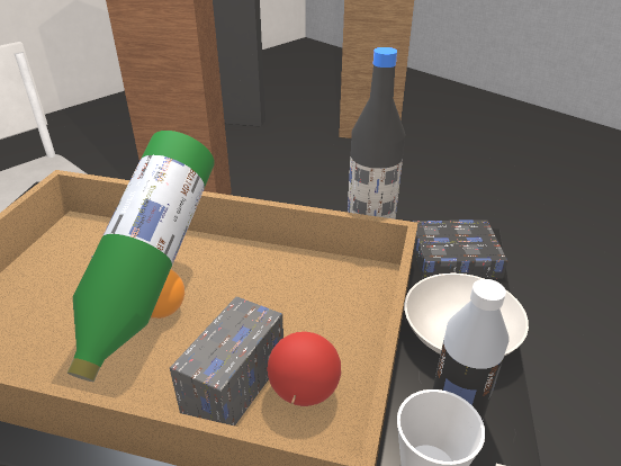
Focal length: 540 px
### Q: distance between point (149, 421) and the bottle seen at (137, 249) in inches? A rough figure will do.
8 inches

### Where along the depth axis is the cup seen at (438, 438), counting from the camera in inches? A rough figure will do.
22 inches

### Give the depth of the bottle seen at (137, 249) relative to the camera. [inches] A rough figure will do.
24 inches

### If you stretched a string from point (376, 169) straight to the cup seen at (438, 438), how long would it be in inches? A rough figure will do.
14 inches

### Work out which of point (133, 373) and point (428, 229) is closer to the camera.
point (133, 373)

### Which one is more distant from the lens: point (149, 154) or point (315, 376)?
point (149, 154)

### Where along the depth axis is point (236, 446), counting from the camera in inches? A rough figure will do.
20 inches

